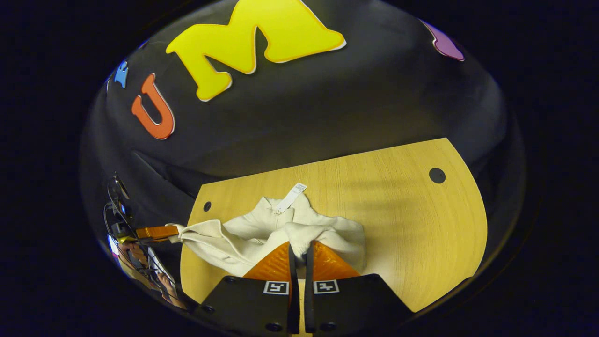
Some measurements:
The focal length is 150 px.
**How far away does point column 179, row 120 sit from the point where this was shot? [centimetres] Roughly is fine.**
Approx. 33 centimetres

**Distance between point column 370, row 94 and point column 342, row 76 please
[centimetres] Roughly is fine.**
Approx. 8 centimetres

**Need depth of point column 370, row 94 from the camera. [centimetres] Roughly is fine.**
Approx. 27 centimetres

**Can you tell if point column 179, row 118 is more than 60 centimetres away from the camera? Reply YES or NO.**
NO

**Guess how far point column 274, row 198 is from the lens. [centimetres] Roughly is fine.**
Approx. 46 centimetres

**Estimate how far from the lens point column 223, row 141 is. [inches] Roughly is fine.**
Approx. 17 inches

